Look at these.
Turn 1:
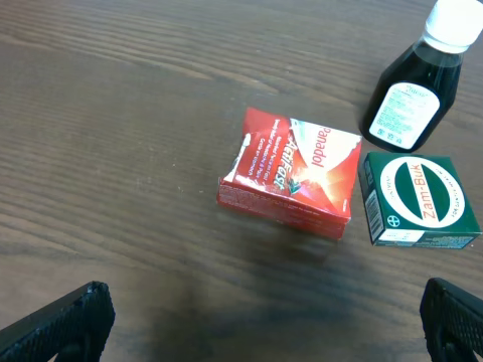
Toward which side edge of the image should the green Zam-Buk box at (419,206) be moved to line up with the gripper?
left
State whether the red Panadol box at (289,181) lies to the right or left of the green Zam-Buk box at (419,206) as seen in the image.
left
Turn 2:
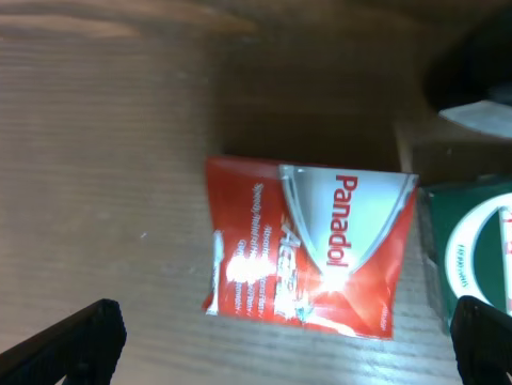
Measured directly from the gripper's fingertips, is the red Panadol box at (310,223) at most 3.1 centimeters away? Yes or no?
no
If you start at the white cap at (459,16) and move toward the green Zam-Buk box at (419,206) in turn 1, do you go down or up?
down
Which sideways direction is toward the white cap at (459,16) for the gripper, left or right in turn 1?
right
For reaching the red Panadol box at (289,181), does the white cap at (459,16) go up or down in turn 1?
down
